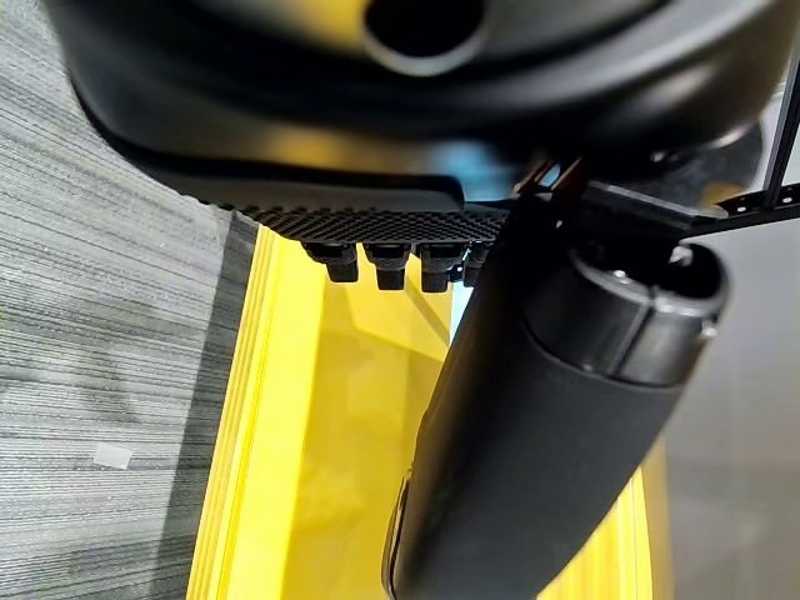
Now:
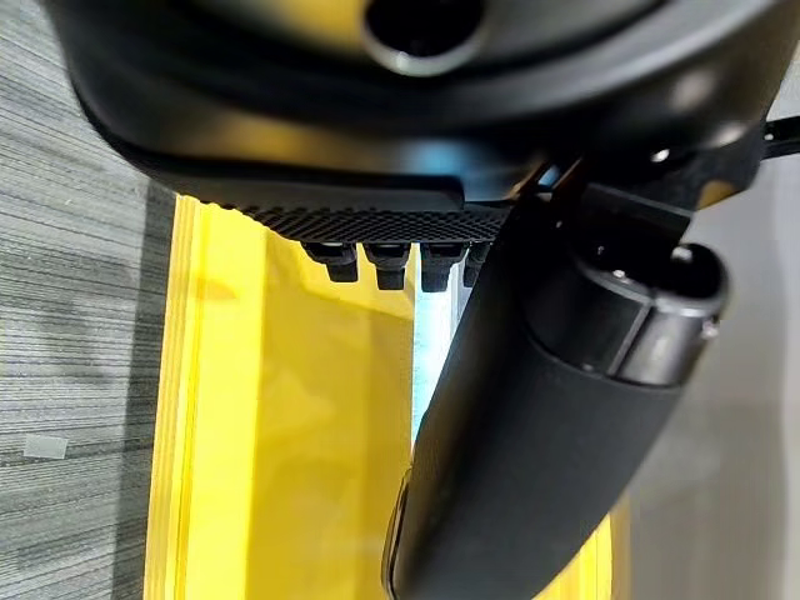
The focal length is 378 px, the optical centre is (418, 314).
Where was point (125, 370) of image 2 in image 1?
[189, 393]
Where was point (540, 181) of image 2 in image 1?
on the gripper
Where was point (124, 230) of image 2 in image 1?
[204, 271]
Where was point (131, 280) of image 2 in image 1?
[204, 314]
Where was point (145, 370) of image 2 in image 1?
[206, 394]
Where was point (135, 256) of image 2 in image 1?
[210, 294]
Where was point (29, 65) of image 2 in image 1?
hidden
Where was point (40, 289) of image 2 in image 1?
[130, 315]
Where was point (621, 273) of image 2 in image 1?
on the gripper
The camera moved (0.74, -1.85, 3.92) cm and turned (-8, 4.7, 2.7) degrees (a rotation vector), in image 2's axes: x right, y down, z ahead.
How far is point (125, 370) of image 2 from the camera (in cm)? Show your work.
In image 1: (189, 393)
Lens distortion: small
Corrected for the turn = (189, 393) rotated by (8, -4.7, -2.7) degrees = (153, 354)
Shift in x = 153 - 125 = 28 px
Pixels from centre = 153 - 418 = -265 px
Depth = (focal length × move right - pixels from centre × move ahead) / shift = (378 × 0.74 - (-265) × 3.92) / 28 = (279.72 - (-1038.8)) / 28 = 1318.52 / 28 = 47.1 cm
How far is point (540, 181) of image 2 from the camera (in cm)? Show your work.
In image 1: it moves with the camera, so can't triangulate
Depth ≈ 6.2 cm
